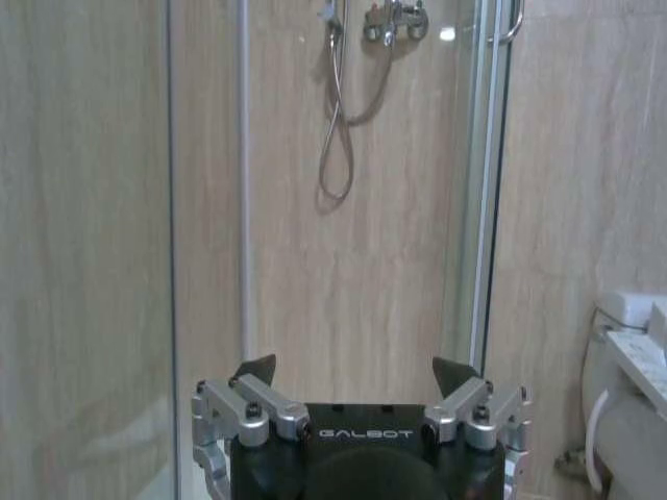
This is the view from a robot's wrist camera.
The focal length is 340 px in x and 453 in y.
> How far is point 502,343 from me, looking through this camera in centimeters? Answer in a sentence.
The depth of point 502,343 is 106.7 cm.
> How far is point 327,122 from me, looking through this camera in centimeters? Answer in a sentence.
The depth of point 327,122 is 112.3 cm.
> How far is point 191,238 from me, looking through this camera in centimeters? Answer in a sentence.
The depth of point 191,238 is 99.1 cm.
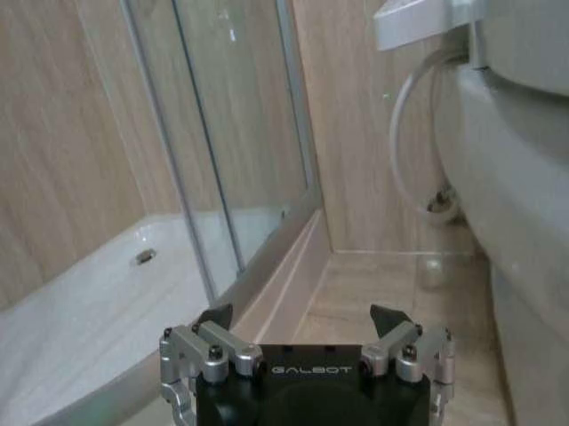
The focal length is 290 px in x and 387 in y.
> How far is point 383,158 from me, looking through this camera in centimeters? Answer in a sentence.
The depth of point 383,158 is 73.3 cm.
> How far is point 315,88 from me, looking through this camera in centimeters? Answer in a sentence.
The depth of point 315,88 is 76.4 cm.
> How far is point 380,19 from me, looking through this camera in centimeters? Answer in a sentence.
The depth of point 380,19 is 27.6 cm.
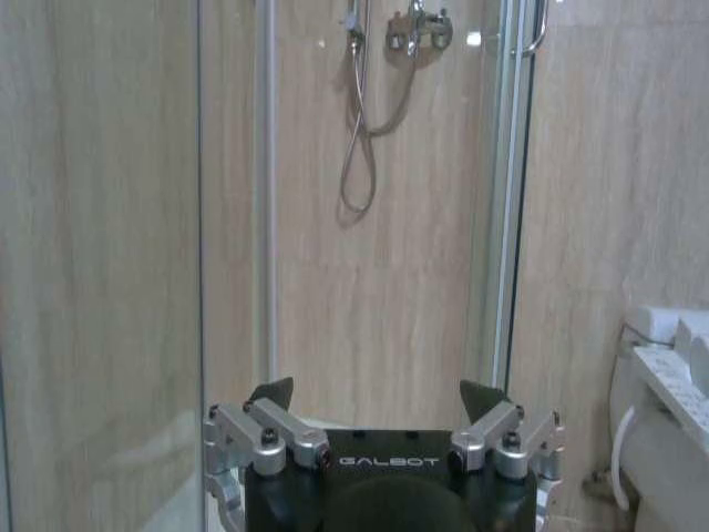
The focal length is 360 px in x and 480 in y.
> How far is point 372,369 from me, looking through this camera in centimeters? Answer in a sentence.
The depth of point 372,369 is 119.0 cm.
> How far is point 406,41 from me, looking through this camera in centimeters? Answer in a sentence.
The depth of point 406,41 is 108.7 cm.
> How far is point 566,274 from me, looking through this camera in centimeters? Answer in a sentence.
The depth of point 566,274 is 107.0 cm.
